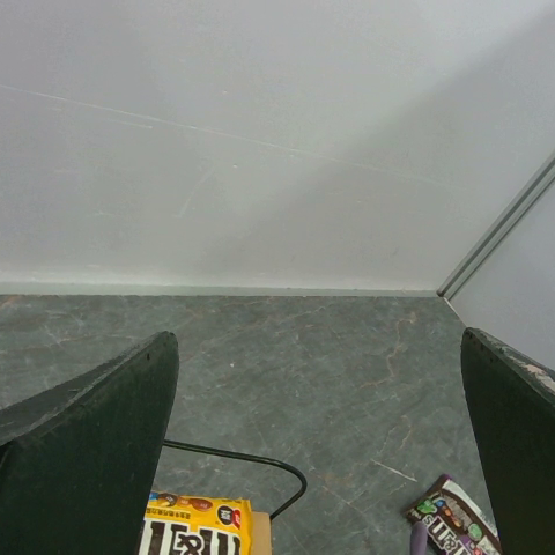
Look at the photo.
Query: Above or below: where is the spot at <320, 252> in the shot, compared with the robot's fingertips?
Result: Above.
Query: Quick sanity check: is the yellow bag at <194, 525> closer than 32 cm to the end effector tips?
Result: Yes.
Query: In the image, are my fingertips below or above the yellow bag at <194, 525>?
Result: Above.
